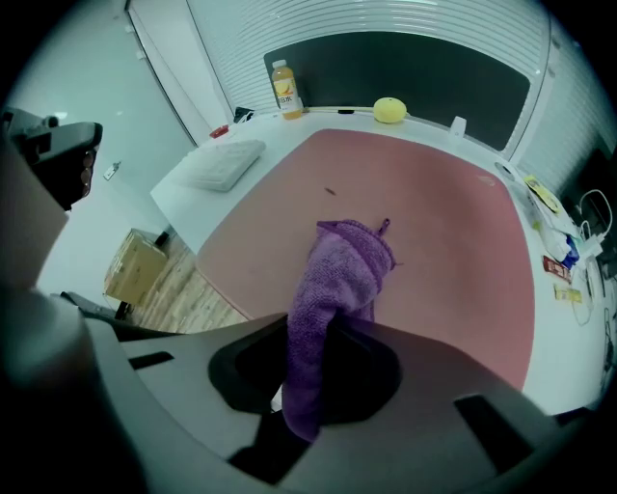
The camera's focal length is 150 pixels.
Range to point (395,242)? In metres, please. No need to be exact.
roughly 0.14 m
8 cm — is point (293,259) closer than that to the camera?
no
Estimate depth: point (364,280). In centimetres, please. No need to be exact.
roughly 9 cm
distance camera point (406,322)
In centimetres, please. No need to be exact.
roughly 10 cm
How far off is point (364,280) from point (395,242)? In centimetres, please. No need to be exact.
roughly 7 cm
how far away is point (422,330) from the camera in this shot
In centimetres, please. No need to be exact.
roughly 9 cm
